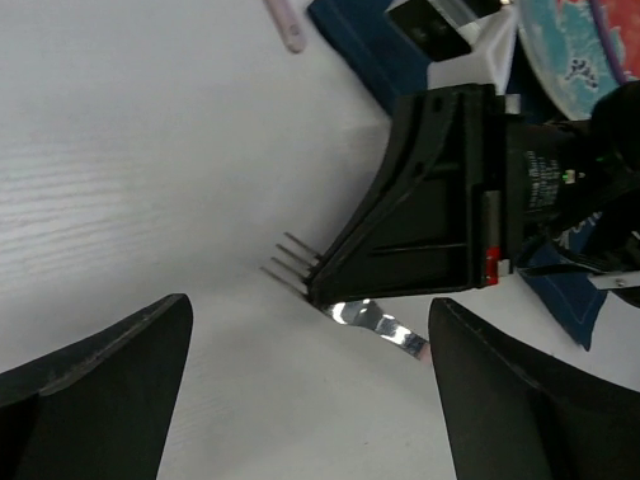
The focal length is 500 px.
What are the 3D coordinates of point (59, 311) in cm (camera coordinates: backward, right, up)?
(-23.9, -12.6, -3.5)

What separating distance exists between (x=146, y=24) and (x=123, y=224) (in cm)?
10.7

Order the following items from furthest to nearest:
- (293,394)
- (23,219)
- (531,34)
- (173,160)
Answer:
(531,34), (293,394), (173,160), (23,219)

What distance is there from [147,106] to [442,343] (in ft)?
0.673

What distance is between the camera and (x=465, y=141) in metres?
0.231

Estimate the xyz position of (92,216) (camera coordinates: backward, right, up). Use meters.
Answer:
(-0.248, -0.113, 0.012)

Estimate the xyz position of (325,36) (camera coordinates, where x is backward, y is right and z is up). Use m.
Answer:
(-0.318, 0.004, 0.130)

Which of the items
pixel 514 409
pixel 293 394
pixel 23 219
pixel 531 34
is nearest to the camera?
pixel 514 409

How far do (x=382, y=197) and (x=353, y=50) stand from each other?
12.6 cm

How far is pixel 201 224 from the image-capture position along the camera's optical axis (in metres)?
0.274

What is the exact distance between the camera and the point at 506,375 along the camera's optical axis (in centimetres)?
8.7

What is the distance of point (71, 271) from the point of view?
0.795 ft

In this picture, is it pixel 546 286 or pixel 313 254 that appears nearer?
pixel 313 254

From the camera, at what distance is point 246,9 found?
0.965 ft

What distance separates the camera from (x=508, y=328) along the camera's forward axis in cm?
38.8

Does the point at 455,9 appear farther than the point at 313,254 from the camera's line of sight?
No

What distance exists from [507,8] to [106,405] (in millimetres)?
238

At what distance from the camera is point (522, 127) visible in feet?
0.756

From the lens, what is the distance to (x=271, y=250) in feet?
0.964

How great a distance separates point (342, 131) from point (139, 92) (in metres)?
0.125

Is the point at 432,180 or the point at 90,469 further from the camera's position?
the point at 432,180

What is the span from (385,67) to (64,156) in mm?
207

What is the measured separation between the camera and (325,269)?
242mm
